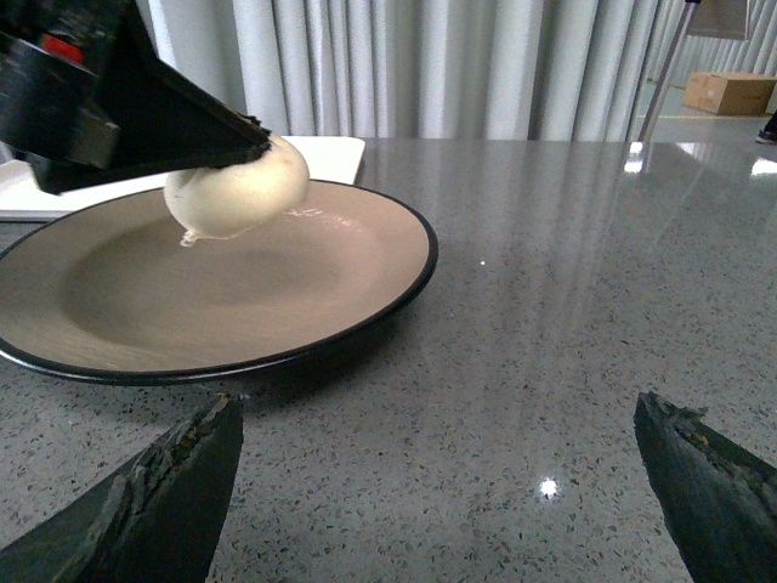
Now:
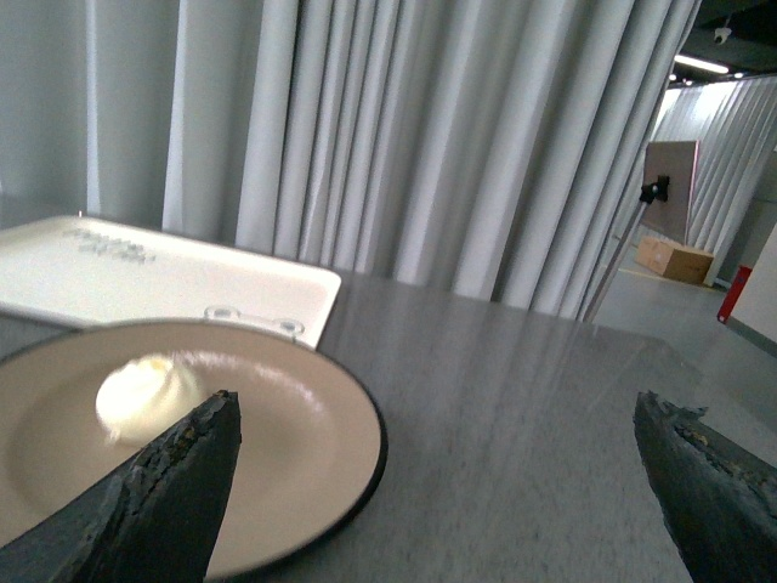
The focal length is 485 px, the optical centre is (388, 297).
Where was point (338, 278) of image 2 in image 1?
[361, 142]
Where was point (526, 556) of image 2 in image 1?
[605, 336]
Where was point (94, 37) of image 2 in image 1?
out of view
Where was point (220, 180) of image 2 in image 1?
[218, 66]
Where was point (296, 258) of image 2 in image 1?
[315, 133]
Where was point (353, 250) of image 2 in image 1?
[373, 115]
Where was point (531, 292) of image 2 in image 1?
[570, 124]
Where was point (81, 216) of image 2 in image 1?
hidden
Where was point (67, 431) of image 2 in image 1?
[110, 283]
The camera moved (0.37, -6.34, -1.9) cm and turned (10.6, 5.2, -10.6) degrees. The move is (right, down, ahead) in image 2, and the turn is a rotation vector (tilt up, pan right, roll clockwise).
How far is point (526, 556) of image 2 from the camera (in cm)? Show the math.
Match in image 1: (605, 336)
Lens distortion: small
Without the rotation = (605, 336) rotated by (-10.6, -5.2, 10.6) degrees = (543, 461)
Parallax in y = 461 − 556 = -95 px
Pixels from centre = 461 − 297 = 164 px
Depth = (focal length × move down − pixels from centre × move ahead) / parallax = (485 × (-6.34) − 164 × (-1.9)) / (-95) = (-3074.9 − (-311.6)) / (-95) = -2763.3 / (-95) = 29.1 cm
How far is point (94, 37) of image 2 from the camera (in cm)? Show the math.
Match in image 1: out of view, so can't triangulate
Estimated depth ≈ 62.0 cm
